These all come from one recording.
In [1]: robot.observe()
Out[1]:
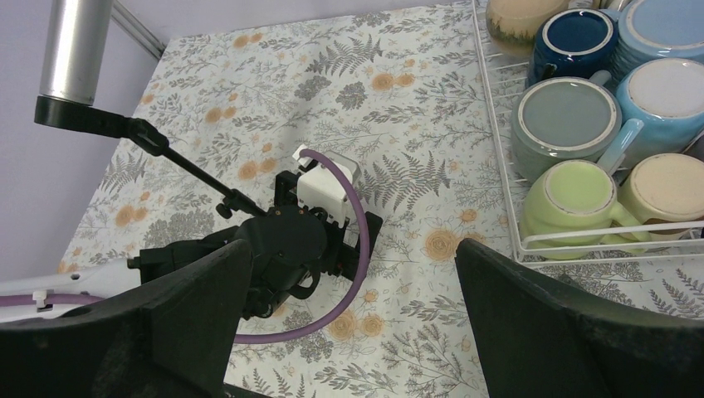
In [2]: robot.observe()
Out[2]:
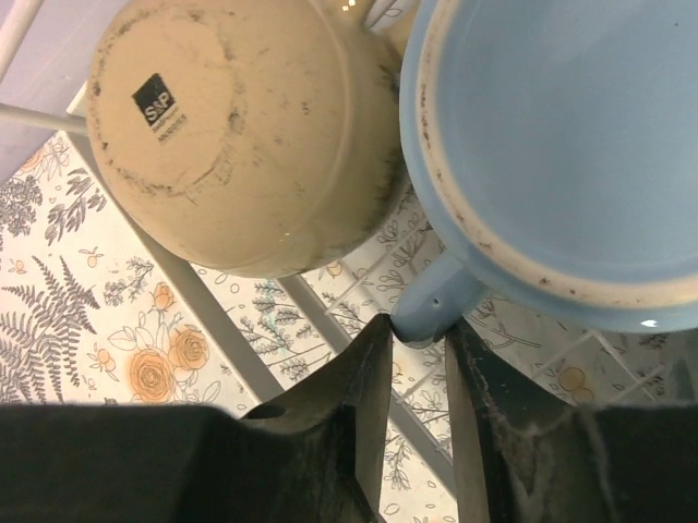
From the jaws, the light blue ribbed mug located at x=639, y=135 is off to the right as seen in the photo.
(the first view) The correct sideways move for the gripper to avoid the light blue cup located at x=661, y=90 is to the left.
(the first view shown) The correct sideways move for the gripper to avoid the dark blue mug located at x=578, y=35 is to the left.
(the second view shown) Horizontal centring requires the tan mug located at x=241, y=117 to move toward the right.
